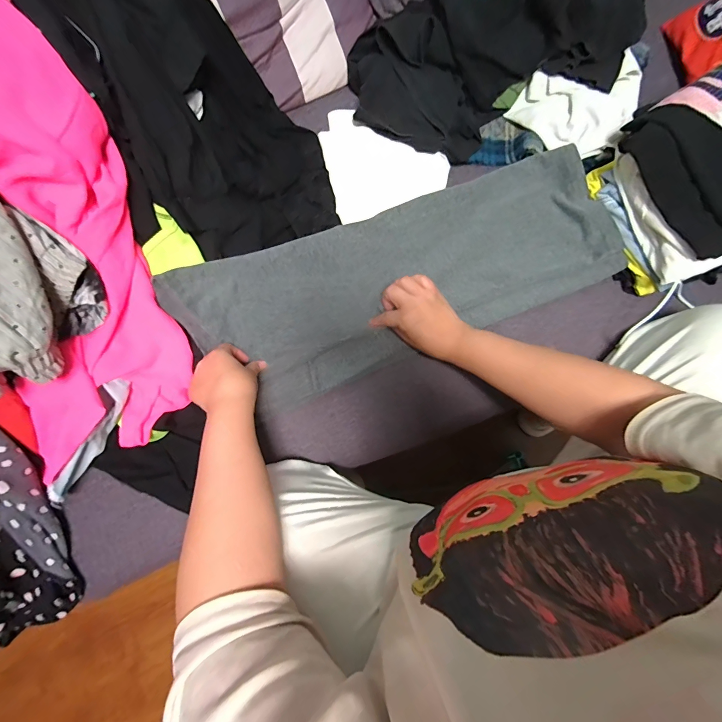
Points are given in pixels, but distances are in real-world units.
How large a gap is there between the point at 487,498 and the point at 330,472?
239 millimetres

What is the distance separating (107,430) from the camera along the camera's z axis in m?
0.518

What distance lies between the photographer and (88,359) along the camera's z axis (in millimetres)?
454

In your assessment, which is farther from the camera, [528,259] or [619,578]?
[528,259]

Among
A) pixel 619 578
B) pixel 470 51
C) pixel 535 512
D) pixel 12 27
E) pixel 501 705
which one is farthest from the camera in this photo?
pixel 470 51

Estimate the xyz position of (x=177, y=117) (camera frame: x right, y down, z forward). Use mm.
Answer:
(-237, -315, 450)

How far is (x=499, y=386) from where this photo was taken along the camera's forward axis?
457mm

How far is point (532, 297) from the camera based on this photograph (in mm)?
580

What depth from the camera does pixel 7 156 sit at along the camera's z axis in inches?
14.61

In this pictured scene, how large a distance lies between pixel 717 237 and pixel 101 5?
792mm

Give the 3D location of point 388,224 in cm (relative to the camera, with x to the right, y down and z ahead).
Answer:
(4.4, -21.9, 55.7)

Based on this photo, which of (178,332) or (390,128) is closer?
(178,332)

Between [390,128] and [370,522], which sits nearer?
[370,522]

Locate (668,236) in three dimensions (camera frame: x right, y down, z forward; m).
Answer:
(0.434, -0.177, 0.491)

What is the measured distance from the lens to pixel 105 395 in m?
0.461

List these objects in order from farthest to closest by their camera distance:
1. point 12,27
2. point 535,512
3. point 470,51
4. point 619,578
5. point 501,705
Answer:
point 470,51, point 12,27, point 535,512, point 619,578, point 501,705

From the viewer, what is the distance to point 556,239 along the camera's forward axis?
58.5 cm

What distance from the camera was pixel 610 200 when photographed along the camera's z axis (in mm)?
549

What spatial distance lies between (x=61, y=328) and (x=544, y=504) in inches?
22.95

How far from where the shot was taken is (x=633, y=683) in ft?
0.582

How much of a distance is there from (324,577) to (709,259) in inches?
24.79

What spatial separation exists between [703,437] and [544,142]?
554 mm

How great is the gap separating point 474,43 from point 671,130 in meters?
0.309
